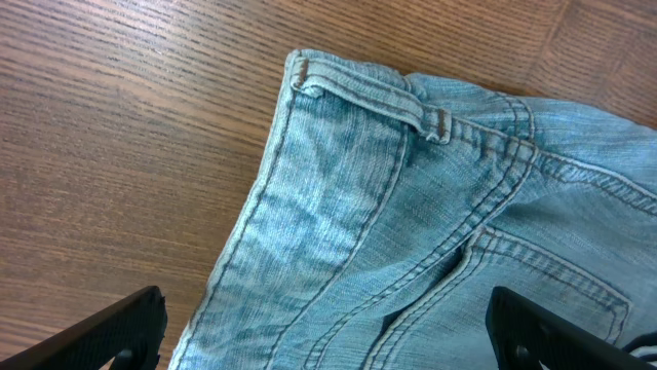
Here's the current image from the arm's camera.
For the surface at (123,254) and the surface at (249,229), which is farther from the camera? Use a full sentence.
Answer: Given the surface at (123,254) and the surface at (249,229), the farther one from the lens is the surface at (123,254).
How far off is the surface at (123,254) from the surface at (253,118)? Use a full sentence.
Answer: From the surface at (253,118) to the surface at (123,254) it is 0.092 metres.
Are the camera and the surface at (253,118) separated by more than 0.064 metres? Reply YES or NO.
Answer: YES.
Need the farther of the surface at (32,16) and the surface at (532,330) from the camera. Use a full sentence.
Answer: Of the surface at (32,16) and the surface at (532,330), the more distant from the viewpoint is the surface at (32,16).
